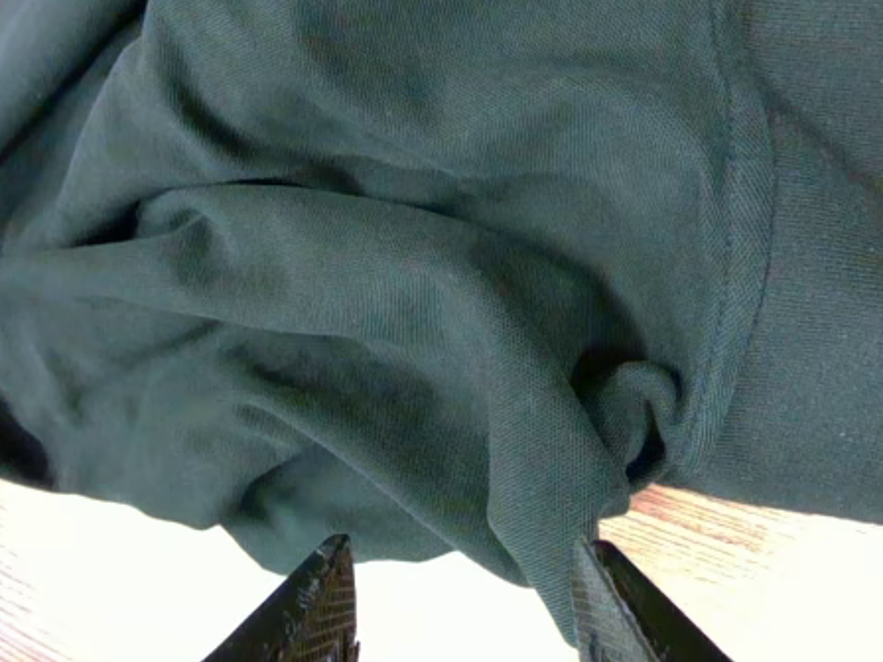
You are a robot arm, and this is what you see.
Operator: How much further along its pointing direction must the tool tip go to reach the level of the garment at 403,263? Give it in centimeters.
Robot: 12
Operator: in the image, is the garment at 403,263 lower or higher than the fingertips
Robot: higher
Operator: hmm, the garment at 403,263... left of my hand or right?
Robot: left
